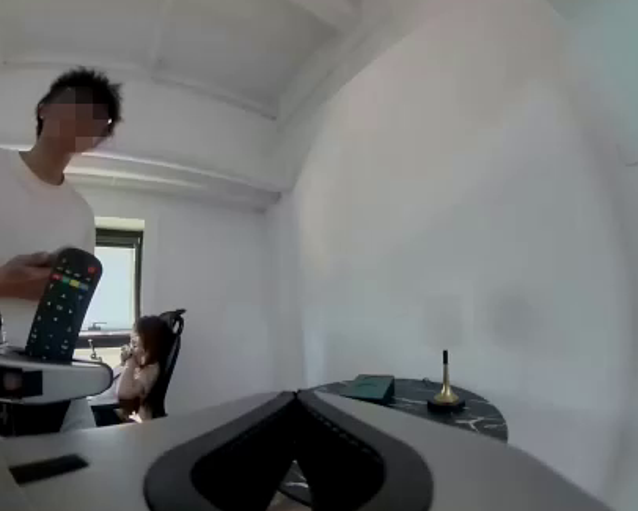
The spot at pixel [143, 197] vs the spot at pixel [382, 307]: is the first one nearer the camera? (Y/N)
N

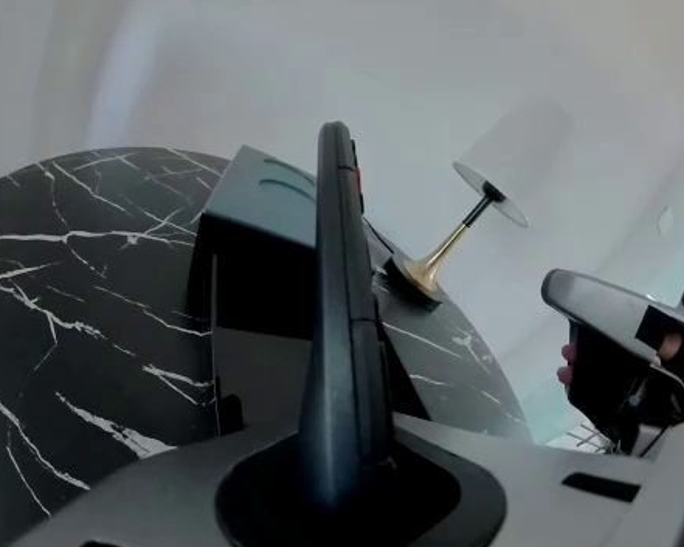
The spot at pixel [449, 186] vs the spot at pixel [262, 186]: is the first one nearer the camera? (Y/N)
N

